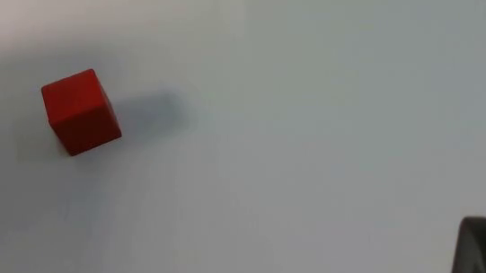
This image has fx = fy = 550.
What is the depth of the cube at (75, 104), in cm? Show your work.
Physical span ≈ 6.9 cm
Endpoints: (65, 78), (93, 148)
Span in pixels = √((93 - 65)² + (148 - 78)²) = 75 px
Depth = focal length × physical span / span in pixels = 550 × 6.9 / 75 = 50.6 cm
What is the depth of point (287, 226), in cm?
44.3
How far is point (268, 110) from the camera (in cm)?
52.6
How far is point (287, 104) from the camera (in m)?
0.529
